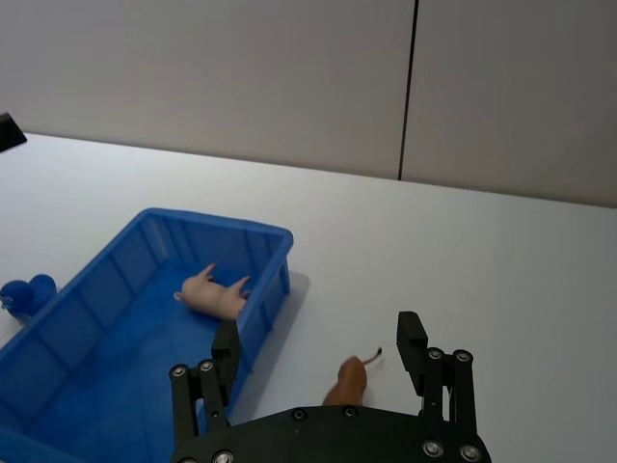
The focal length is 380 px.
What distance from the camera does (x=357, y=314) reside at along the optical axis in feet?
1.239

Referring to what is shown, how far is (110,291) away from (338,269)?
0.238 m

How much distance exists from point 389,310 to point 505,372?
0.112m

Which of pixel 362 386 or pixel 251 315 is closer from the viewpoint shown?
pixel 362 386

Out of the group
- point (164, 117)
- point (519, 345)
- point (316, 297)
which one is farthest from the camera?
point (164, 117)

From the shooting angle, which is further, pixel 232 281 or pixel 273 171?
pixel 273 171

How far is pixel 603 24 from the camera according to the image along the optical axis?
365mm

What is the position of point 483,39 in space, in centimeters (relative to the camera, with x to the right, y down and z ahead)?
(19.1, -20.9, 40.7)

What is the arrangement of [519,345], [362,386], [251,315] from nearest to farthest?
[362,386] → [251,315] → [519,345]

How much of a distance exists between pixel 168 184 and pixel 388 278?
0.366m

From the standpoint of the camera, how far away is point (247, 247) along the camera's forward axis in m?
0.396

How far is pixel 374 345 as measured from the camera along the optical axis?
1.148 feet

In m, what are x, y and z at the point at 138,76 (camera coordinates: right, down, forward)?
(-0.265, -0.244, 0.593)

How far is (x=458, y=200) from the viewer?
1.646ft

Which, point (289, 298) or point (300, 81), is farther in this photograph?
point (300, 81)

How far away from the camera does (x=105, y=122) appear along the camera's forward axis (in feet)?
2.213

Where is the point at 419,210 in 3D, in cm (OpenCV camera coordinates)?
(14.7, -2.7, 49.1)

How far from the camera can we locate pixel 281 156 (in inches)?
23.75

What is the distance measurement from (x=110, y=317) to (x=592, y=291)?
48.2cm

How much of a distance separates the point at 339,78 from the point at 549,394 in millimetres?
409

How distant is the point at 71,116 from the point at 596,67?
31.20 inches

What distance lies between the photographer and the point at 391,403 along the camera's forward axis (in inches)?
12.17

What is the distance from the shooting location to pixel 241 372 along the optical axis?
1.055ft
